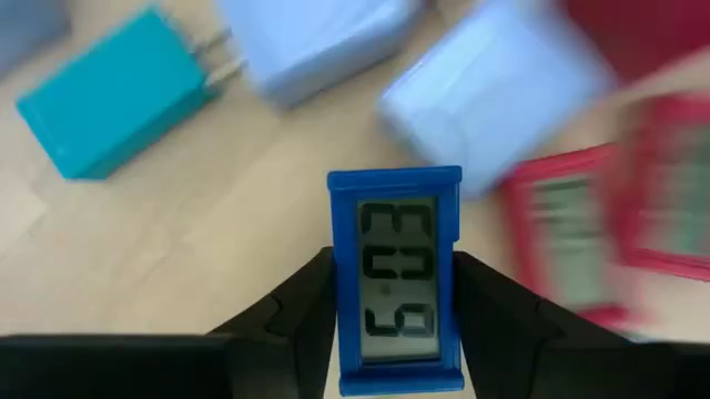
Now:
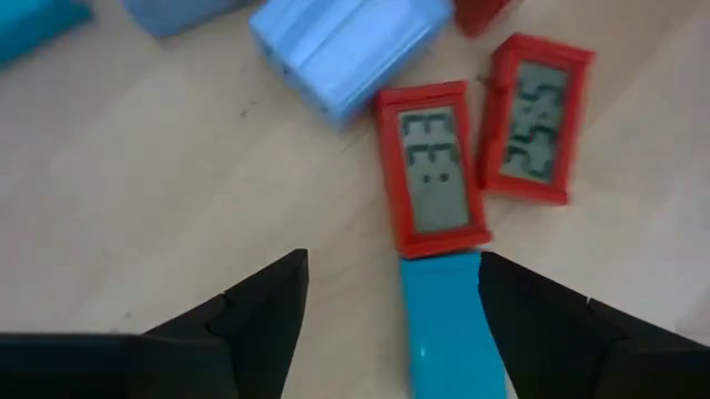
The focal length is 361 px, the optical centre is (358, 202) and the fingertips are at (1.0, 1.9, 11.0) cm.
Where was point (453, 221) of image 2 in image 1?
[586, 296]
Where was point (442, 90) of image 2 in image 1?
[585, 156]
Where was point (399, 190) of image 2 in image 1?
[527, 262]
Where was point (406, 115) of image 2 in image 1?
[539, 187]
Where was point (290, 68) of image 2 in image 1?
[421, 144]
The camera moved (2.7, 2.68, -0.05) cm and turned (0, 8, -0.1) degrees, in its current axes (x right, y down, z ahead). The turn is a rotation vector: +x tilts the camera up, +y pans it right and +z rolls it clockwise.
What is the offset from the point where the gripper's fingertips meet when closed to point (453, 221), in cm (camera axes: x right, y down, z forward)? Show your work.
Same point in image 1: (586, 296)
Lens distortion: small
Without the rotation = (586, 296) rotated by (0, -8, 0.1) degrees = (521, 290)
Disparity in y = 290 - 221 = 69 px
Pixels from centre = 290 - 202 = 88 px
Depth = (focal length * move down - pixels from centre * move ahead) / disparity = (361 * 2.68 - 88 * (-0.05)) / 69 = (967.48 - (-4.4)) / 69 = 971.88 / 69 = 14.1 cm
Right of the camera = (x - centre x) * depth / focal length = (453 - 358) * 14.1 / 361 = 3.7 cm
Down from the camera = (y - centre y) * depth / focal length = (221 - 202) * 14.1 / 361 = 0.7 cm
From the fingertips = (right, down, depth) - fingertips = (3.7, 0.7, 14.1) - (1.0, 1.9, 11.0) = (2.7, -1.2, 3.1) cm
Between the fingers? no
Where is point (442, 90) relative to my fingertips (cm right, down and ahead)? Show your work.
Same point in image 1: (585, 156)
Lens distortion: small
Without the rotation = (585, 156) rotated by (0, -8, 0.1) degrees = (520, 160)
Disparity in x = 520 - 442 = 78 px
Pixels from centre = 520 - 358 = 162 px
Depth = (focal length * move right - pixels from centre * move ahead) / disparity = (361 * 2.7 - 162 * (-0.05)) / 78 = (974.7 - (-8.1)) / 78 = 982.8 / 78 = 12.6 cm
Right of the camera = (x - centre x) * depth / focal length = (442 - 358) * 12.6 / 361 = 2.9 cm
Down from the camera = (y - centre y) * depth / focal length = (90 - 202) * 12.6 / 361 = -3.9 cm
From the fingertips = (right, down, depth) - fingertips = (2.9, -3.9, 12.6) - (1.0, 1.9, 11.0) = (1.9, -5.8, 1.6) cm
Between the fingers? no
